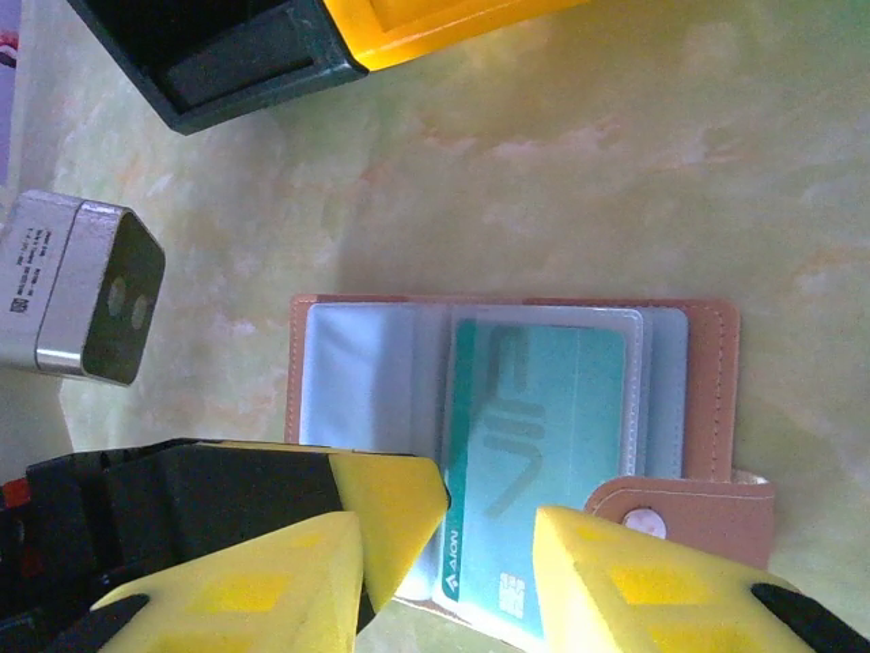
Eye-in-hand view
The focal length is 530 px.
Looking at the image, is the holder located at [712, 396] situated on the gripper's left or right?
Right.
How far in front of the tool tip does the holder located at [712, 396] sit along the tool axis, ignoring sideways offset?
40 millimeters.
